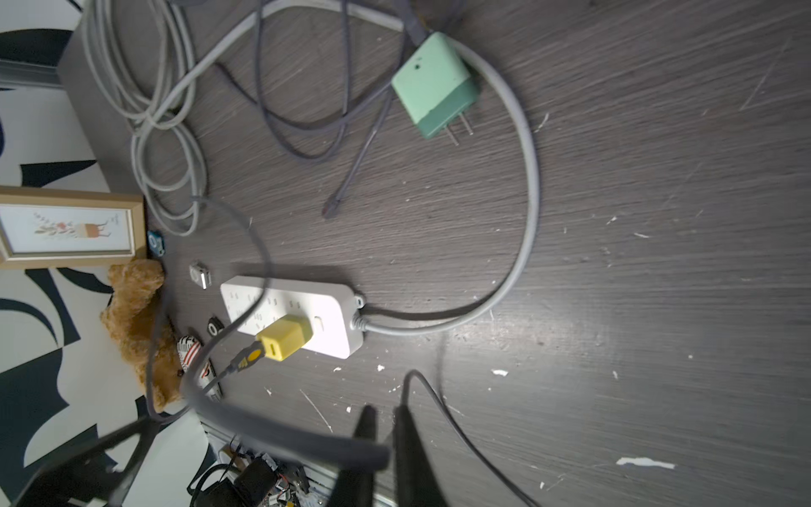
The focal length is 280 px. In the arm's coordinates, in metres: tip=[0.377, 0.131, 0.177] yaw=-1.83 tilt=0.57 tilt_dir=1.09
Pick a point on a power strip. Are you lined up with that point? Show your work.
Power strip: at (327, 303)
Where the gripper would land: (500, 262)
Gap right in the image ~ -0.159 m
Gap up in the image ~ -0.065 m
Image right, in the arm's axes = (cos(yaw), sin(yaw)) = (cos(-1.83), sin(-1.83)) = (-0.256, -0.967)
Image up, in the arm's axes = (-sin(yaw), cos(yaw)) = (0.967, -0.256)
Move = gap right * image right + gap up * image up = -0.159 * (-0.256, -0.967) + (-0.065) * (0.967, -0.256) = (-0.022, 0.170) m
Goal = tip + move = (0.377, 0.131) + (-0.022, 0.170) = (0.355, 0.301) m
Length of the move = sqrt((-0.022)**2 + 0.170**2) = 0.171 m
Lined up (within 0.02 m)? 0.171 >= 0.02, so no
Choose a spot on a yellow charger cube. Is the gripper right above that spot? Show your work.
Yellow charger cube: at (288, 333)
Where the gripper would land: (500, 262)
Gap right in the image ~ -0.189 m
Gap up in the image ~ -0.092 m
Image right, in the arm's axes = (cos(yaw), sin(yaw)) = (cos(-1.83), sin(-1.83)) = (-0.256, -0.967)
Image up, in the arm's axes = (-sin(yaw), cos(yaw)) = (0.967, -0.256)
Move = gap right * image right + gap up * image up = -0.189 * (-0.256, -0.967) + (-0.092) * (0.967, -0.256) = (-0.041, 0.206) m
Goal = tip + move = (0.377, 0.131) + (-0.041, 0.206) = (0.336, 0.337) m
Length of the move = sqrt((-0.041)**2 + 0.206**2) = 0.210 m
Lined up (within 0.02 m)? 0.210 >= 0.02, so no
